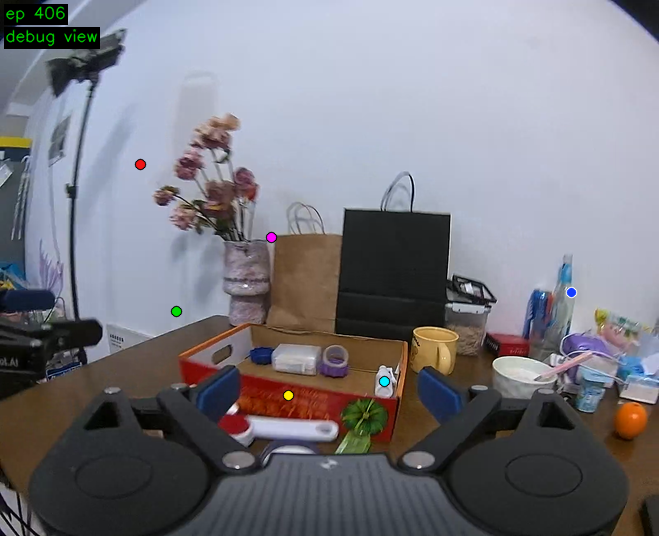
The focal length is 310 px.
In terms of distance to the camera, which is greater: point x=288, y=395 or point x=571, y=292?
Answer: Point x=571, y=292.
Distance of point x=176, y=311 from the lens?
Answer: Approx. 1052 millimeters.
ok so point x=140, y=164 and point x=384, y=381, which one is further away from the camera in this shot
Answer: Point x=140, y=164.
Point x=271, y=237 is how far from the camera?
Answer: Approx. 880 millimeters.
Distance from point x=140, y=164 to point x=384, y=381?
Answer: Approx. 1233 millimeters.
